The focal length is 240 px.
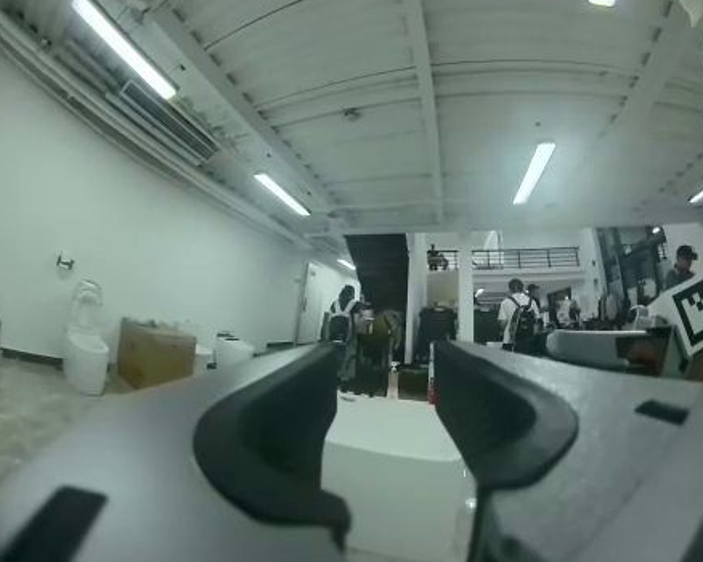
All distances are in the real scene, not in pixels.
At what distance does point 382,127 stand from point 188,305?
3.594 metres

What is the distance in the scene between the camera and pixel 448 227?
3.931 meters

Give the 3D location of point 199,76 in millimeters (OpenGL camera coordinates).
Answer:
(-1338, 1580, -1428)

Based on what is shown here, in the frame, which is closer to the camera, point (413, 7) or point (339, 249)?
point (413, 7)

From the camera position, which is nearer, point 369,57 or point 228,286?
point 369,57

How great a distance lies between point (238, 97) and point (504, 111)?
251.8 cm

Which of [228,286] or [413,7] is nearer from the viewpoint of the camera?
[413,7]

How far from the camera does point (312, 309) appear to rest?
20.732 ft

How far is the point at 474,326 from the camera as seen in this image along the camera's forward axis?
12.060ft

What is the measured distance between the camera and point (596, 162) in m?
1.840

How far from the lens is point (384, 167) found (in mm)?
2790

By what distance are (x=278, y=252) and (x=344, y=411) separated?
4.235 meters

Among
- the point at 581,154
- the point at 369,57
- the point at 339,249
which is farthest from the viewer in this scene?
the point at 339,249

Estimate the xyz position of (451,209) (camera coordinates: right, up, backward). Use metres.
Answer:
(1.655, 1.155, -3.660)

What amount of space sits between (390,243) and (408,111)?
10.028 feet

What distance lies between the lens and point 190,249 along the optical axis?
3331 millimetres

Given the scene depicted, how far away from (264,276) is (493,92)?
4.780 m

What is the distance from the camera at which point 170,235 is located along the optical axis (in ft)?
9.873

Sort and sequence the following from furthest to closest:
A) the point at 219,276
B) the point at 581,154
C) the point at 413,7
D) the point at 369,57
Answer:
the point at 219,276 > the point at 581,154 > the point at 369,57 > the point at 413,7

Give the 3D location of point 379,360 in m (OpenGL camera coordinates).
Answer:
(0.453, -1.361, -4.144)

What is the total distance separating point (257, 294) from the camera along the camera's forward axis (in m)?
4.771

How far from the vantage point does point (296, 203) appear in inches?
129.85

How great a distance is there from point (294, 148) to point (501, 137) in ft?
7.769
